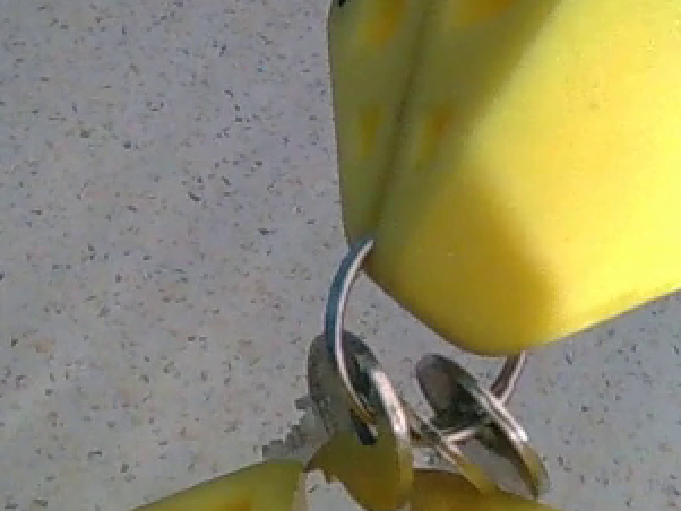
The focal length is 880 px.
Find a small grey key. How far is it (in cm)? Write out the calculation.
Position in the image: (462, 401)
Edge pixels: (416, 364), (544, 491)
Size in the image = sqrt((544 - 416)**2 + (491 - 364)**2) = 180 px
Actual size ~ 1.6 cm
Depth = focal length * actual size / size in the image = 880 * 1.6 / 180 = 7.8 cm
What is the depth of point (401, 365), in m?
0.337
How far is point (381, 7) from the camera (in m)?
0.092
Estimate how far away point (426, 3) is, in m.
0.078
